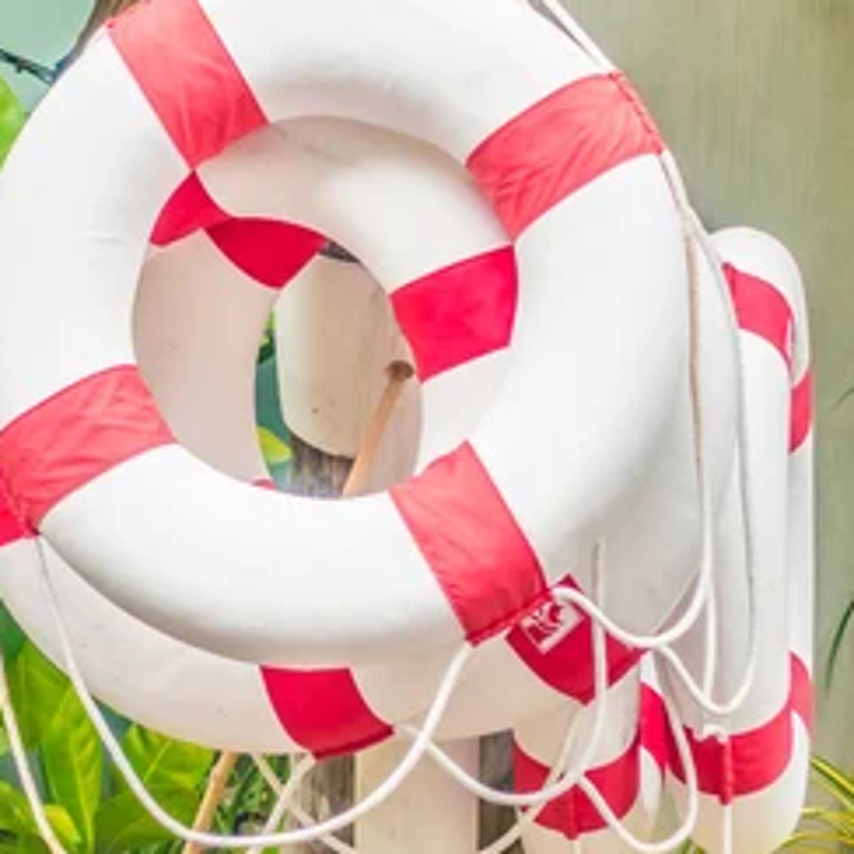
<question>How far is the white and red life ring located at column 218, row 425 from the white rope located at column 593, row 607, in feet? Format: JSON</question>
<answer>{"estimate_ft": 1.3}</answer>
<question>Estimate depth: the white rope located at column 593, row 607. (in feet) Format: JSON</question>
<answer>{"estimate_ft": 8.7}</answer>
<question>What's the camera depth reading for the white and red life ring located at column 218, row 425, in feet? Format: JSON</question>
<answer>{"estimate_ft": 9.3}</answer>
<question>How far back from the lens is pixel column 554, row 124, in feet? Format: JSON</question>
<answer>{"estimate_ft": 8.5}</answer>
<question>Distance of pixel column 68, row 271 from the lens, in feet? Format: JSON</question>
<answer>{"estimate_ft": 8.6}</answer>
